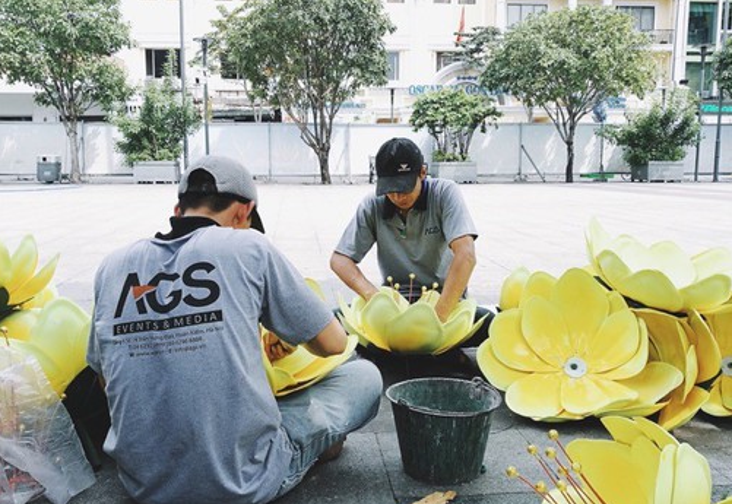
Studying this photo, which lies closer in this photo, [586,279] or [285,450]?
[285,450]

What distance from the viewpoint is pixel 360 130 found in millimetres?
30376

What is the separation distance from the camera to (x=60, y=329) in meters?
2.67

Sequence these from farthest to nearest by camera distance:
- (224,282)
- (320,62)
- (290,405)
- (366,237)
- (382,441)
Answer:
(320,62) > (366,237) > (382,441) > (290,405) > (224,282)

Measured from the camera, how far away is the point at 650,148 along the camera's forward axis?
2857 cm

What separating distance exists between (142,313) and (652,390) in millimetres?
2128

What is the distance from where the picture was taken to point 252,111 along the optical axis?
1282 inches

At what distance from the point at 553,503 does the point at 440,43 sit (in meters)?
34.4

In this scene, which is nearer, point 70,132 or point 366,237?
point 366,237

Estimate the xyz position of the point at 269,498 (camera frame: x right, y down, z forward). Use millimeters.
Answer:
(-320, 819, 2317)

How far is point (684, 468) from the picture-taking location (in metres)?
1.17

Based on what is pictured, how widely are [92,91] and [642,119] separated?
70.6 ft

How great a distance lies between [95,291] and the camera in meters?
2.23

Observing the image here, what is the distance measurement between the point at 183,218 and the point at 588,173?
3059cm

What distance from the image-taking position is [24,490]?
7.60 feet

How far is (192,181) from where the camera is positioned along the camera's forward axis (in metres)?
2.26

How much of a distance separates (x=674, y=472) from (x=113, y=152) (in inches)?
1225

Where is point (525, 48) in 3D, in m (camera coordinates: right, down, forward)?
(5.92, -7.55, 26.17)

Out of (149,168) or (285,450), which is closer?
(285,450)

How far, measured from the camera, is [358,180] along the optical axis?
97.0 feet

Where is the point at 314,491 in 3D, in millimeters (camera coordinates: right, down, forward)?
(-190, 886, 2584)

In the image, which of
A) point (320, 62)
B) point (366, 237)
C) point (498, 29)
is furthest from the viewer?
point (498, 29)

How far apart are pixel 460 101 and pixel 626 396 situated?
24.3 meters
